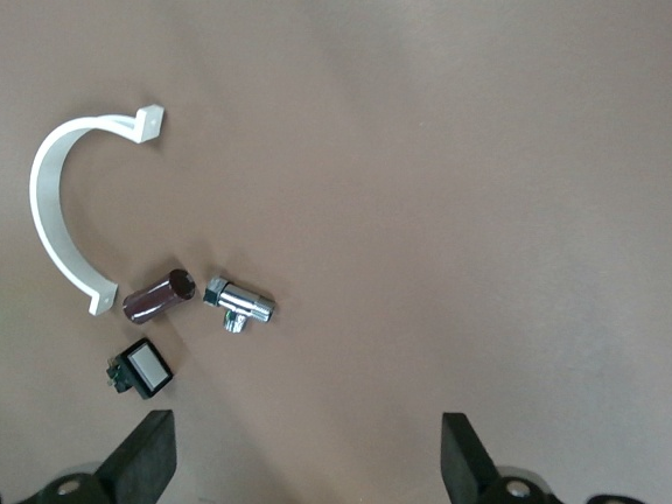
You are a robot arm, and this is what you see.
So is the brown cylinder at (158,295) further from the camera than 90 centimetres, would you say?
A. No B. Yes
A
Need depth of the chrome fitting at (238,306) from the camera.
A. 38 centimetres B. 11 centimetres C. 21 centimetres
A
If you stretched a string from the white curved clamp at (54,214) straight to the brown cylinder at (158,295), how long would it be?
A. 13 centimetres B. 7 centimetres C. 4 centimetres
A
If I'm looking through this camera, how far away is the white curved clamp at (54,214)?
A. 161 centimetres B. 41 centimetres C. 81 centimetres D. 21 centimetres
B
